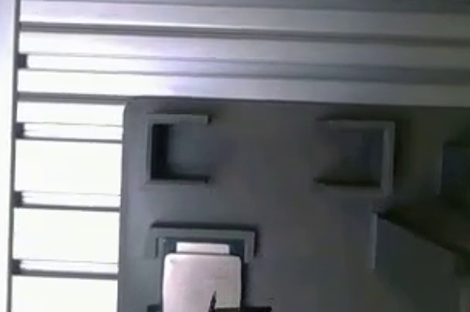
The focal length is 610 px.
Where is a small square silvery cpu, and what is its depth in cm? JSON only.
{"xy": [200, 269], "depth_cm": 33.0}
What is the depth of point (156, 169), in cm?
32.4
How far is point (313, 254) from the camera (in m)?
0.344
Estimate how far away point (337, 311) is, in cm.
34.5
